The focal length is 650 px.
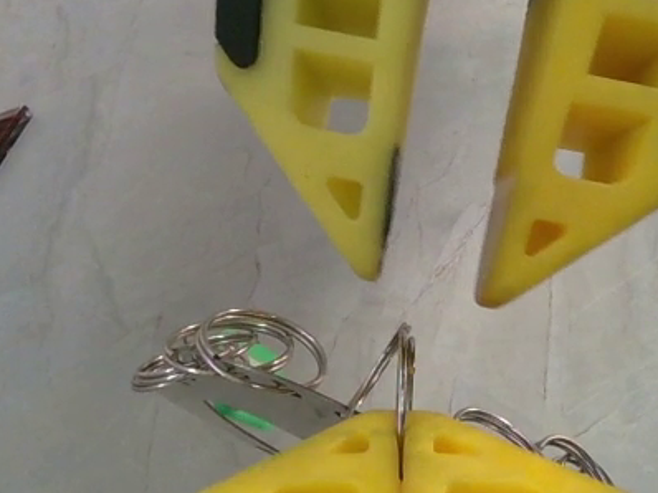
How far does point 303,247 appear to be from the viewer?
330 mm

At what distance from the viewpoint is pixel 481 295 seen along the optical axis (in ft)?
0.31

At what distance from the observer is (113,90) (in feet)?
1.41

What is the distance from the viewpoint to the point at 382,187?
3.52 inches

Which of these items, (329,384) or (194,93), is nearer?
(329,384)

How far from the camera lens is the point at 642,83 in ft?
0.28

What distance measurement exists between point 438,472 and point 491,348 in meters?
0.21

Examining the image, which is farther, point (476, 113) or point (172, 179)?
point (172, 179)

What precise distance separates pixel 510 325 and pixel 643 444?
0.07 meters

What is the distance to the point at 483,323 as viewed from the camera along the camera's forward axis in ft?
0.93

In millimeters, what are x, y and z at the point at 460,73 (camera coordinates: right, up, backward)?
(75, 99, -361)

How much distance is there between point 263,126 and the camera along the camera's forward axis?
90 mm

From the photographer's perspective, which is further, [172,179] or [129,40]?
[129,40]

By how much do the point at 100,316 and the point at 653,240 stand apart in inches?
10.64

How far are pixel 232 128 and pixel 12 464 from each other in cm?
20.1

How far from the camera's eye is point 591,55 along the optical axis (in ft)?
0.26

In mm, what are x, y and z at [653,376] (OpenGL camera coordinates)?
(131, -53, -252)
